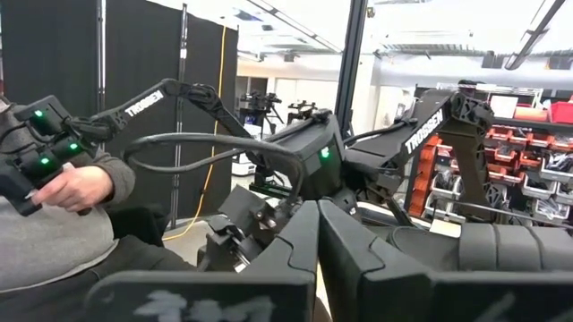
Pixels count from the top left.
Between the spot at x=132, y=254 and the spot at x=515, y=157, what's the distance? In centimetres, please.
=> 212.2 cm
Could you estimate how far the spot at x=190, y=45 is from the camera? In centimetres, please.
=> 208.9 cm
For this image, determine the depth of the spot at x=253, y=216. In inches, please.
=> 11.0 in
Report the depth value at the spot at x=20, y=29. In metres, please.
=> 1.462 m
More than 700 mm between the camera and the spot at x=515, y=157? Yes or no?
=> yes
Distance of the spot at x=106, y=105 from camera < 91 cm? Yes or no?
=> no
